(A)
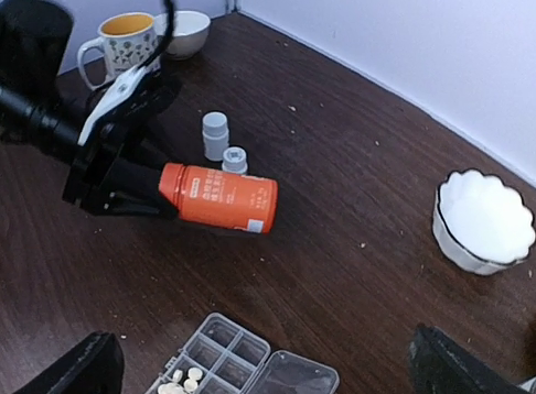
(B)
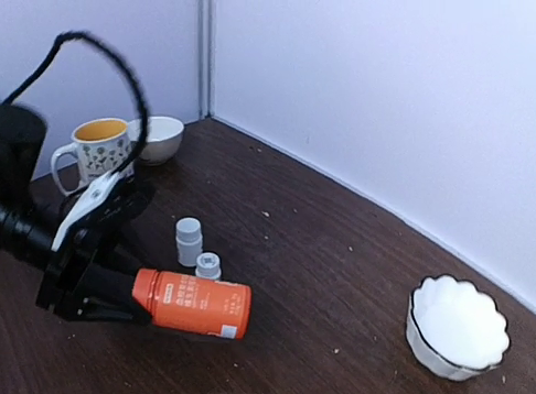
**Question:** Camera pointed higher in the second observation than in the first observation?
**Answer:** yes

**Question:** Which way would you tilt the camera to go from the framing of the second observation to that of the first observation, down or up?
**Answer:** down

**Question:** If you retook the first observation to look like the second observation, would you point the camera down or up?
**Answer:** up

